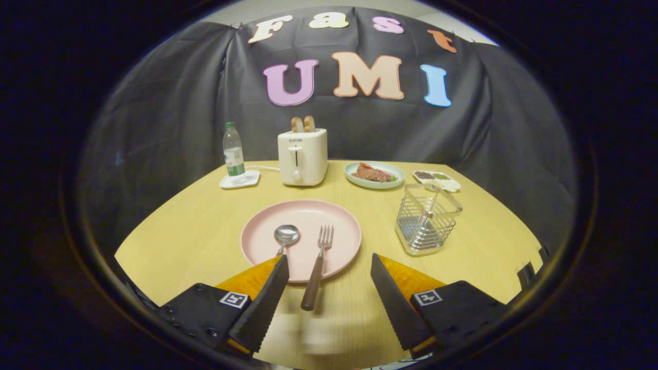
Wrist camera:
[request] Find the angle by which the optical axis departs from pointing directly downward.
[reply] about 64°
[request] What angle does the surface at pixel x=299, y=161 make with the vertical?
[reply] about 2°
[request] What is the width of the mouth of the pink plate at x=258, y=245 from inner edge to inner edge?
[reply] about 0.196 m
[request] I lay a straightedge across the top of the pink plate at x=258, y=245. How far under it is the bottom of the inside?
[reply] about 0.025 m
